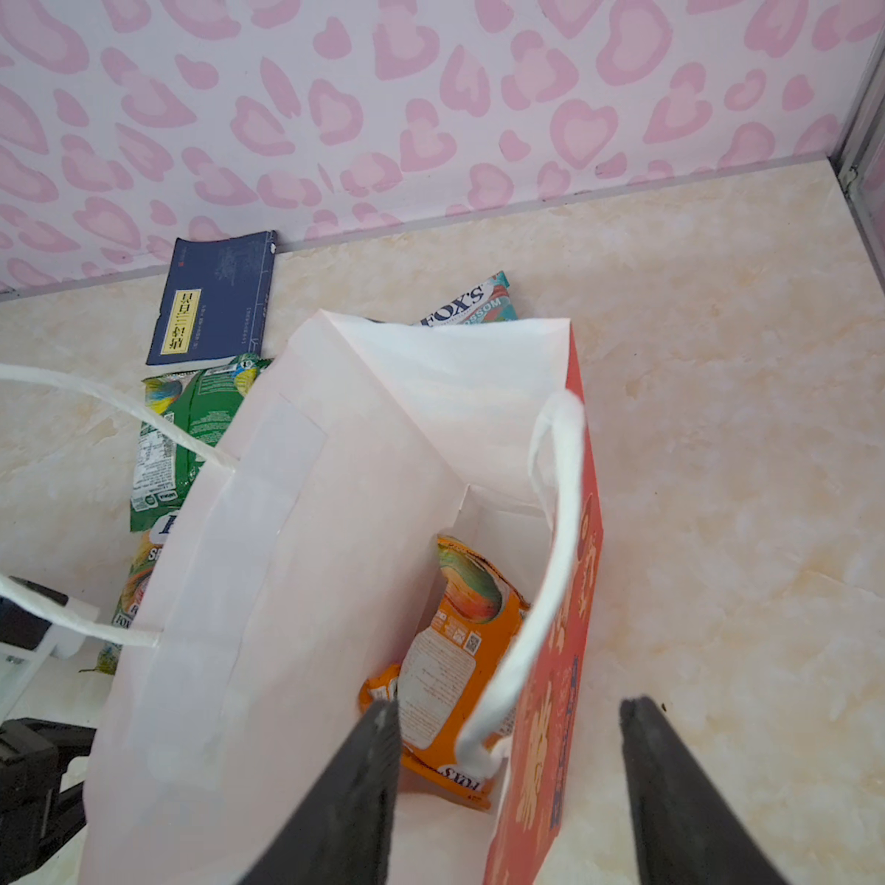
The side offset from the fingertips to the orange packet works out to 0.04 meters to the left.
Along where the gripper points, the separation between its tips and the orange packet is 0.17 meters.
